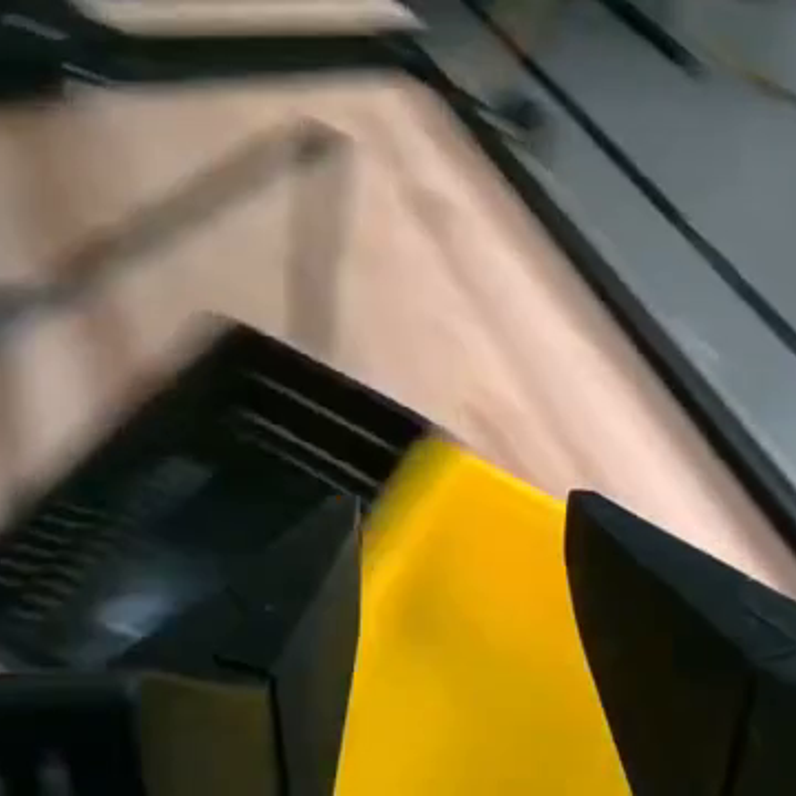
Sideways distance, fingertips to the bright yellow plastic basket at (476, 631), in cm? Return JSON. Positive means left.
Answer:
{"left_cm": -1.9}
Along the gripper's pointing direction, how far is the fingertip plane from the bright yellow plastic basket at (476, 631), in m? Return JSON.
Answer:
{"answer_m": 0.145}
